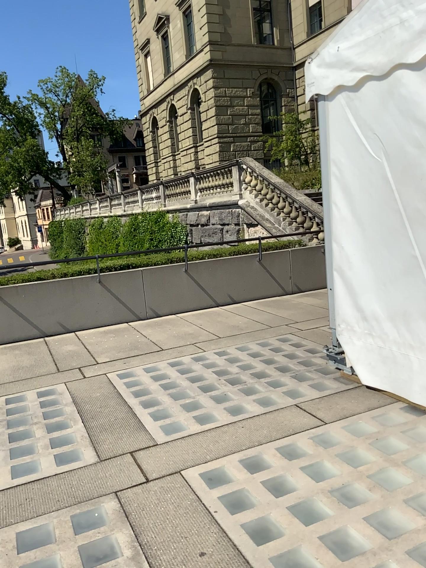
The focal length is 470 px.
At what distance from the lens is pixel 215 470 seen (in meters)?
2.84

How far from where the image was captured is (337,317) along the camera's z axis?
4.07 metres

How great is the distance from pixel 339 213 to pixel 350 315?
2.82ft

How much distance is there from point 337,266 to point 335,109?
1.27 m

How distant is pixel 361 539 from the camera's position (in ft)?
7.13

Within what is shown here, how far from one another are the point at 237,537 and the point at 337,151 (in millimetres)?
2920

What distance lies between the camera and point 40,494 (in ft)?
8.91

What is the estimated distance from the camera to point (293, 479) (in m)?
2.66

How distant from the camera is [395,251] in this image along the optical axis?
343 cm

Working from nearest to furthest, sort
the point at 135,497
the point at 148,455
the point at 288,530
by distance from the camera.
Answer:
the point at 288,530 → the point at 135,497 → the point at 148,455

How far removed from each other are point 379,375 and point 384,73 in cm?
225

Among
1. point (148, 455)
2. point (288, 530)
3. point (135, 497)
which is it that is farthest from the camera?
point (148, 455)

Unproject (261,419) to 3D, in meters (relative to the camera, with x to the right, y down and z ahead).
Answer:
(0.37, 1.05, 3.49)

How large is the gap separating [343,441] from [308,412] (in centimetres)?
50

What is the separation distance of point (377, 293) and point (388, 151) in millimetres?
1072

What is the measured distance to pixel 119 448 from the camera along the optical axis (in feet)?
10.6

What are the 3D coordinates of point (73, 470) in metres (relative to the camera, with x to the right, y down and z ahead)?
(-0.88, 1.22, 2.98)

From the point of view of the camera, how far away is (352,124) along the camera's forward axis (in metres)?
3.61

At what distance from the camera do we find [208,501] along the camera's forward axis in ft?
8.35

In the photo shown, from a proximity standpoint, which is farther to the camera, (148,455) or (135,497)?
(148,455)

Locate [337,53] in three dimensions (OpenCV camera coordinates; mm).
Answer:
(966, -1731, 3629)

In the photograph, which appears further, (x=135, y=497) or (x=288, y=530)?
(x=135, y=497)
